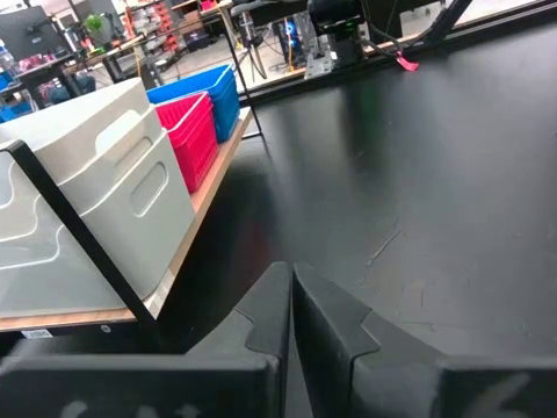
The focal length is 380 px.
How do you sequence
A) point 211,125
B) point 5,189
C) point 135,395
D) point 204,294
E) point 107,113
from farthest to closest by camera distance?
point 211,125, point 204,294, point 107,113, point 5,189, point 135,395

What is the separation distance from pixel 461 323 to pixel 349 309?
0.181 metres

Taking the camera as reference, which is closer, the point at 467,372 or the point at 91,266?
the point at 467,372

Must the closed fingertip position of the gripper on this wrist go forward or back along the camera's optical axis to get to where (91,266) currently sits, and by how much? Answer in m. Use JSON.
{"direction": "forward", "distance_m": 0.131}

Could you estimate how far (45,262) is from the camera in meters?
0.242

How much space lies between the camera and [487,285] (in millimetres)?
237

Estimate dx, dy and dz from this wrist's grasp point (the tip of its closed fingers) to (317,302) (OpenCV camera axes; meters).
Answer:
(0.005, 0.000, -0.030)

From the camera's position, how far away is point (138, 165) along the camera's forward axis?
273 millimetres

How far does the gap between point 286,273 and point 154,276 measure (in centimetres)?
21.4

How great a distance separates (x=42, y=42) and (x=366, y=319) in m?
3.766

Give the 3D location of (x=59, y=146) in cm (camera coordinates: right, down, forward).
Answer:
(-12.3, -3.5, 20.4)

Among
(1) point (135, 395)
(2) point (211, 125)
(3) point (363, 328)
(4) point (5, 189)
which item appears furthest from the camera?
(2) point (211, 125)

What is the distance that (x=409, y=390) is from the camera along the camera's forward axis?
1.64 inches

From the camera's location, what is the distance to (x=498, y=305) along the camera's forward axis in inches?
8.81

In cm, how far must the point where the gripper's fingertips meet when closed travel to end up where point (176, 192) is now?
24.3

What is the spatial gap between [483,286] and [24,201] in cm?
27.8

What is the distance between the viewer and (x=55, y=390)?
34 millimetres

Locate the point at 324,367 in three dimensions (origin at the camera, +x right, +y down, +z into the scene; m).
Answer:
(0.009, 0.031, 0.073)

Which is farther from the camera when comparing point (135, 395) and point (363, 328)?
point (363, 328)

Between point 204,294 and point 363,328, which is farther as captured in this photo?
point 204,294

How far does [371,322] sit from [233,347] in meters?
0.027

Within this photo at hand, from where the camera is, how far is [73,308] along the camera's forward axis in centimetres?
28.1

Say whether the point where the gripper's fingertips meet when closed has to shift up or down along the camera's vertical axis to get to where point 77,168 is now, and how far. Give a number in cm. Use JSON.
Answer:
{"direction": "up", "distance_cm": 4.4}

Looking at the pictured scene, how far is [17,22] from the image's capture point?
112.54 inches

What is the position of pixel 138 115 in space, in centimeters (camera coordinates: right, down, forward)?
(-10.8, -7.2, 28.3)

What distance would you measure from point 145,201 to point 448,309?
0.222 m

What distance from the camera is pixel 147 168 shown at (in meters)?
0.286
